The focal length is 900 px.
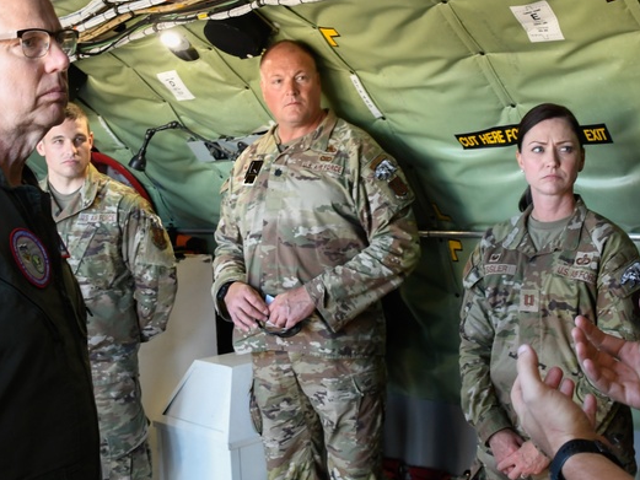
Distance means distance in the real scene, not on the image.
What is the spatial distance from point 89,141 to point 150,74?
0.59 m

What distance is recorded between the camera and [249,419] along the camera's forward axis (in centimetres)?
404

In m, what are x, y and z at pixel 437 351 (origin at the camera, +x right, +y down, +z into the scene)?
(0.59, 0.56, 4.51)

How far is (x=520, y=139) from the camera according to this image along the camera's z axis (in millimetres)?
3241

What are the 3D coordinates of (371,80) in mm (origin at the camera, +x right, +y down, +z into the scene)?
(230, -713, 3972)

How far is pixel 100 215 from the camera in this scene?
4252 millimetres

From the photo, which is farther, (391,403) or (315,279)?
(391,403)

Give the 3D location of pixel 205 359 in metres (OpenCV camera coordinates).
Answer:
(-0.53, 0.55, 4.32)

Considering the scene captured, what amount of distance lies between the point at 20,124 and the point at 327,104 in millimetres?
2416

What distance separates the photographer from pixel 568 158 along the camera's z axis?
3108 mm

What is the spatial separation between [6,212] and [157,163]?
12.1ft

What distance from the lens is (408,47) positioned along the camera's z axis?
362cm

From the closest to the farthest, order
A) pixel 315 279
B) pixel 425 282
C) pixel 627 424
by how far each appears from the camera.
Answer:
pixel 627 424 < pixel 315 279 < pixel 425 282

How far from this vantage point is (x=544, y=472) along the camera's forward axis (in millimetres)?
2976

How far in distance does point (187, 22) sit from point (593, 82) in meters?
1.90

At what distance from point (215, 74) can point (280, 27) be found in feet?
1.94

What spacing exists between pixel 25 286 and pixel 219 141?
316cm

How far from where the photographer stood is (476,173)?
3.98m

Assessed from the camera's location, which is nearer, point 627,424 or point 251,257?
point 627,424

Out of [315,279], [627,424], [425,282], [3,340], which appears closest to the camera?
[3,340]

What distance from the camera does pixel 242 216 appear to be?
164 inches

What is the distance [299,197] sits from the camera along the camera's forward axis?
12.9 feet
